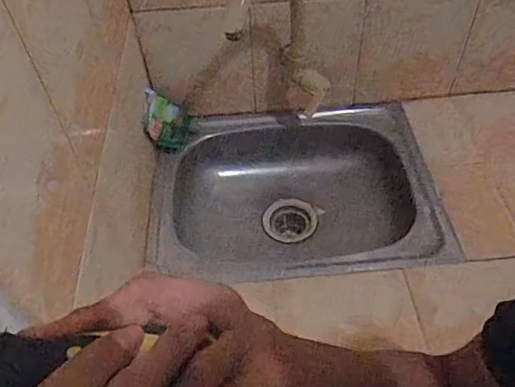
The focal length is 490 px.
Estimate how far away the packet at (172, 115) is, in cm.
93.7
